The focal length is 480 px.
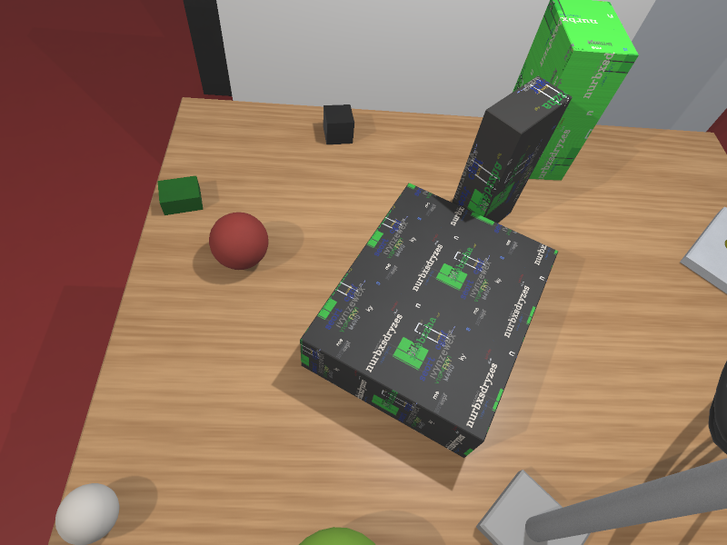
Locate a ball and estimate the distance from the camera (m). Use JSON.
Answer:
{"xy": [238, 241], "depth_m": 0.447}

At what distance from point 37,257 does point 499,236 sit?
145.3 centimetres

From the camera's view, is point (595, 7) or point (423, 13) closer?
point (595, 7)

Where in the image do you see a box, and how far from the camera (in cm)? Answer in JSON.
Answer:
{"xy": [580, 67], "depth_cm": 46.8}

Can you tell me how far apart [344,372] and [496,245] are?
0.19 meters

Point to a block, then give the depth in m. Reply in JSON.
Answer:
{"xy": [180, 195], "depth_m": 0.509}

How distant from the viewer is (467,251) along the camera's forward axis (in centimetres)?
45.6

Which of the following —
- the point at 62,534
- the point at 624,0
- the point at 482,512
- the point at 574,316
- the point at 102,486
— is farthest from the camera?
the point at 624,0

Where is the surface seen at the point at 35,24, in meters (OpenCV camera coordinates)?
(-1.377, -1.045, 2.025)

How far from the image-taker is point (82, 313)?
1341mm

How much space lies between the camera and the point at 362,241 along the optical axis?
1.718ft

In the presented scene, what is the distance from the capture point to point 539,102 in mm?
421

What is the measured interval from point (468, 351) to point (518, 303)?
70 mm

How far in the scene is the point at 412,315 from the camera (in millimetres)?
413

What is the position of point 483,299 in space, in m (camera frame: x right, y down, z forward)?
(0.106, 0.024, 0.428)

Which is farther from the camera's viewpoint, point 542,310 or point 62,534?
point 542,310

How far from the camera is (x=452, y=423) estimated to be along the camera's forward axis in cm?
36.6

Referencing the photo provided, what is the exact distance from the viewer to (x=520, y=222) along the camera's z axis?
0.56 metres

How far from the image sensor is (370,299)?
1.371 ft

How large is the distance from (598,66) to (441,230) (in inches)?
8.68
